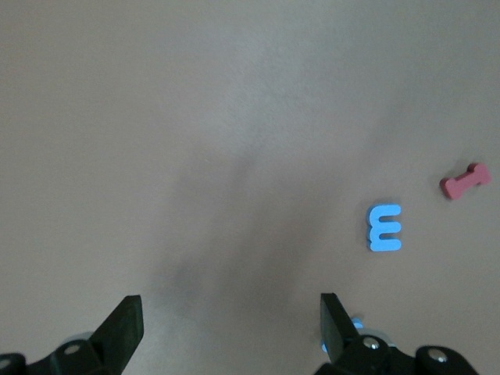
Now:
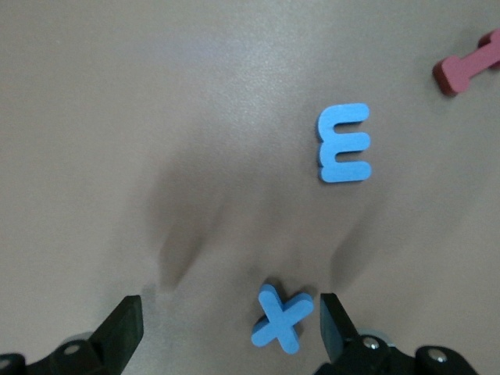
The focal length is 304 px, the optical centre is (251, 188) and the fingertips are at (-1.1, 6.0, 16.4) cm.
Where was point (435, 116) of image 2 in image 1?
[441, 211]
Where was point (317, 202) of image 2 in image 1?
[364, 261]
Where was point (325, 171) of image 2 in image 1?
[372, 244]
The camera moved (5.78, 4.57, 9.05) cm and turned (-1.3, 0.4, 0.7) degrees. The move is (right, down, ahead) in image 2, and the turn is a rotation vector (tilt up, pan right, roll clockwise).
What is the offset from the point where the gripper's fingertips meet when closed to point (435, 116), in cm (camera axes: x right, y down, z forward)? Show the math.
Match in image 1: (441, 211)
Lens distortion: small
Without the rotation = (441, 211) rotated by (1.3, -0.4, -0.7) degrees = (438, 202)
Shift in y = 202 − 116 = 86 px
Pixels from centre = 202 − 188 = 14 px
Depth = (focal length × move down − pixels from centre × move ahead) / shift = (304 × 4.57 − 14 × 9.05) / 86 = (1389.28 − 126.7) / 86 = 1262.58 / 86 = 14.7 cm
Right of the camera = (x − centre x) × depth / focal length = (435 − 251) × 14.7 / 304 = 8.9 cm
Down from the camera = (y − centre y) × depth / focal length = (116 − 188) × 14.7 / 304 = -3.5 cm
From the fingertips = (right, down, depth) − fingertips = (8.9, -3.5, 14.7) − (-1.1, 6.0, 16.4) = (10.0, -9.5, -1.7) cm
Is that point where the fingertips would close? no
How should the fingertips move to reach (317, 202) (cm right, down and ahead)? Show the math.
Match in image 1: (364, 261)
Lens distortion: small
Without the rotation = (364, 261) rotated by (1.3, -0.4, -0.7) degrees = (362, 252)
Shift in y = 252 − 202 = 50 px
Pixels from centre = 252 − 188 = 64 px
Depth = (focal length × move down − pixels from centre × move ahead) / shift = (304 × 4.57 − 64 × 9.05) / 50 = (1389.28 − 579.2) / 50 = 810.08 / 50 = 16.2 cm
Right of the camera = (x − centre x) × depth / focal length = (317 − 251) × 16.2 / 304 = 3.5 cm
Down from the camera = (y − centre y) × depth / focal length = (202 − 188) × 16.2 / 304 = 0.7 cm
From the fingertips = (right, down, depth) − fingertips = (3.5, 0.7, 16.2) − (-1.1, 6.0, 16.4) = (4.6, -5.3, -0.2) cm
Is that point where the fingertips would close? no
